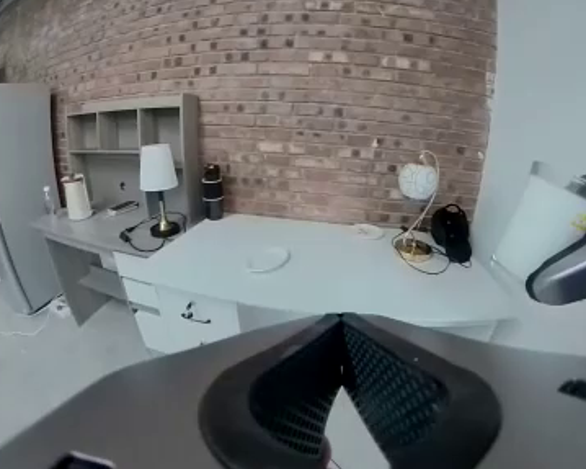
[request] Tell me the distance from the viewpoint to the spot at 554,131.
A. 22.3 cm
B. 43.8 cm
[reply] B.
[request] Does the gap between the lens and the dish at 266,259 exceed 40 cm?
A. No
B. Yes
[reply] B.
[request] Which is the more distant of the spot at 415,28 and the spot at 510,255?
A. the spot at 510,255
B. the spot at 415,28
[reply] B.
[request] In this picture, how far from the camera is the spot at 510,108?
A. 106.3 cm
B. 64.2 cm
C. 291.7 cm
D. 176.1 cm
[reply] B.
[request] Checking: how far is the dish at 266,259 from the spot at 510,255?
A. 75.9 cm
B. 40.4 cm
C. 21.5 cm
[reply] A.
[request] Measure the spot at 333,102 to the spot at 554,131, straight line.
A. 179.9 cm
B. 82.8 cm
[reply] B.
